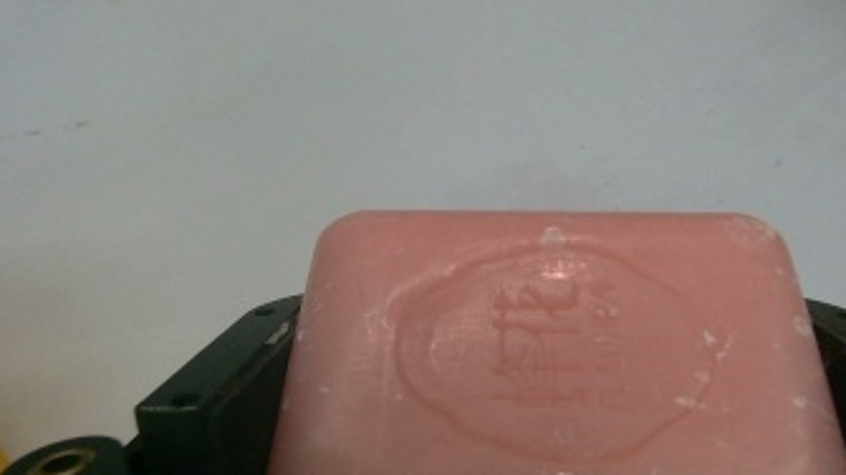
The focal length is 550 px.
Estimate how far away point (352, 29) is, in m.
0.195
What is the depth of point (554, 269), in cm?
7.9
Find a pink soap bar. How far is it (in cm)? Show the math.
Pixel: (559, 413)
Edge pixels: (285, 387), (825, 394)
Span in the image = sqrt((825 - 285)^2 + (394 - 387)^2) = 540 px
Physical span: about 7.3 cm
Depth = focal length * physical span / span in the image = 550 * 7.3 / 540 = 7.4 cm
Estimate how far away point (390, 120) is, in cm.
17.1
